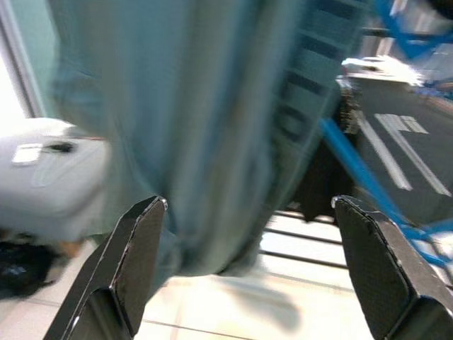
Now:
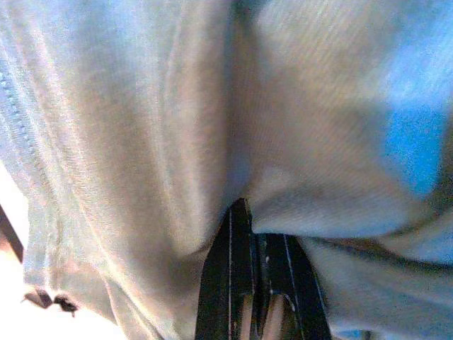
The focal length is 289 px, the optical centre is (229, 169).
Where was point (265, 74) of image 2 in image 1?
out of view
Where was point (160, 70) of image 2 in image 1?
out of view
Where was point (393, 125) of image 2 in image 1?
out of view
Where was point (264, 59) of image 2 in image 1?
out of view
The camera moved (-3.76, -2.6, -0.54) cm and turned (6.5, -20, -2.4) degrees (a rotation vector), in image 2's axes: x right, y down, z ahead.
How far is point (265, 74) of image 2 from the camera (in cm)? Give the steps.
Same point in image 1: out of view, so can't triangulate
Depth by eye ~ 6.1 cm
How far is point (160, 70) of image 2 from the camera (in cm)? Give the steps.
Same point in image 1: out of view, so can't triangulate
Depth by eye ~ 6.3 cm
